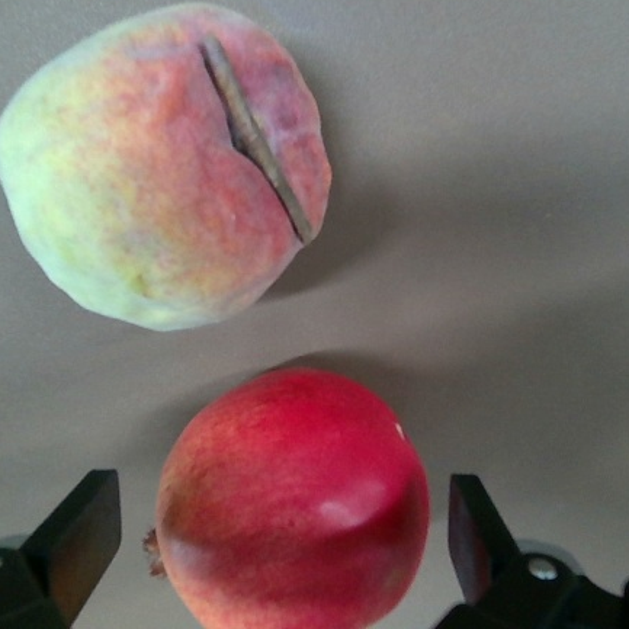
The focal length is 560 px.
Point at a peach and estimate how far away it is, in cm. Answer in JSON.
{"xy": [143, 208], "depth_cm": 10.8}
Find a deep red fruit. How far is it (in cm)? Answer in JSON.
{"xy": [291, 523], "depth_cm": 13.5}
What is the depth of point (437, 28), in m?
0.170
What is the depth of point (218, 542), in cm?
13.6
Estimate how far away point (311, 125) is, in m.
0.146
